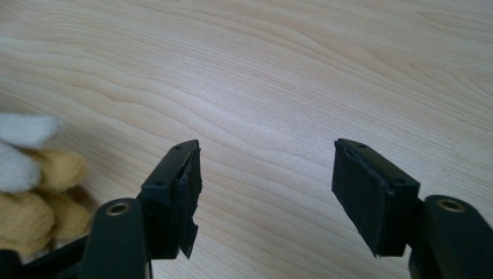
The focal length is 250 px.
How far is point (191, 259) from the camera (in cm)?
15.5
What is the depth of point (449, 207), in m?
0.065
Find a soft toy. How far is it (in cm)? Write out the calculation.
Pixel: (43, 217)
Opposite edges: (44, 116), (44, 245)
Span in the image = 245 - 116 = 129 px
Physical span ≈ 8.2 cm
Depth = focal length * physical span / span in the image = 250 * 8.2 / 129 = 15.9 cm
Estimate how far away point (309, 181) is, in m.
0.166
